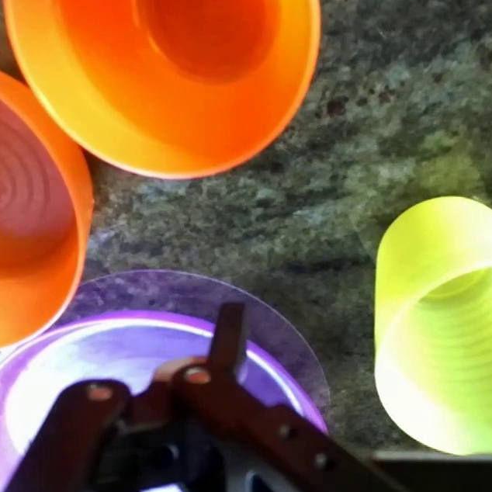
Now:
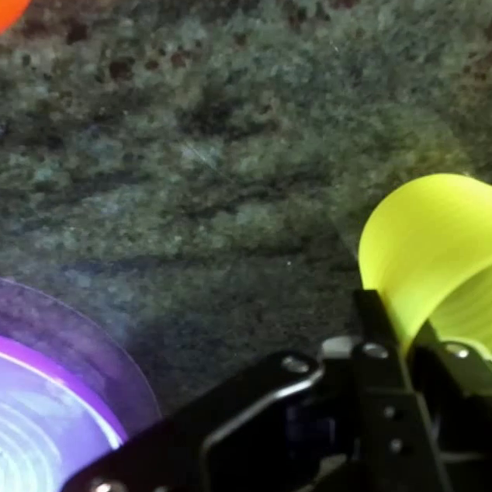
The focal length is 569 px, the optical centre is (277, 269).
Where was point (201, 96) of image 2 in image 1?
[400, 125]
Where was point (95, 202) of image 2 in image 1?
[304, 214]
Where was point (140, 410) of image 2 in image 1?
[320, 388]
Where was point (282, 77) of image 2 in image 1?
[470, 107]
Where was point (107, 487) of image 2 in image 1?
on the gripper
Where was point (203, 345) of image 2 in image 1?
hidden
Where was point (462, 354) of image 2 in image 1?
moved
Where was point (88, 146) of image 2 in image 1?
[303, 169]
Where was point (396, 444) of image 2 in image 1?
on the gripper
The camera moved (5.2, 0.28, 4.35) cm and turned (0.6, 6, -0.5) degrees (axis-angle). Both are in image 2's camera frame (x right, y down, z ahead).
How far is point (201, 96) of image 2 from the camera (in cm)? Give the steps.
In image 1: (400, 125)
Lens distortion: small
With the camera's turn undone = (400, 125) rotated by (-0.6, -6, 0.5) degrees = (340, 135)
Disparity in x = 340 - 201 = 139 px
Pixels from centre = 340 - 277 = 63 px
Depth = (focal length · move right - pixels from centre · move ahead) / disparity = (569 · 5.2 - 63 · 4.35) / 139 = (2958.8 - 274.05) / 139 = 2684.75 / 139 = 19.3 cm
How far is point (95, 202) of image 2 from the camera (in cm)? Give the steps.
In image 1: (304, 214)
Lens distortion: small
With the camera's turn undone = (304, 214) rotated by (-0.6, -6, 0.5) degrees = (245, 220)
Disparity in x = 245 - 95 = 150 px
Pixels from centre = 245 - 277 = -32 px
Depth = (focal length · move right - pixels from centre · move ahead) / disparity = (569 · 5.2 - (-32) · 4.35) / 150 = (2958.8 - (-139.2)) / 150 = 3098 / 150 = 20.7 cm
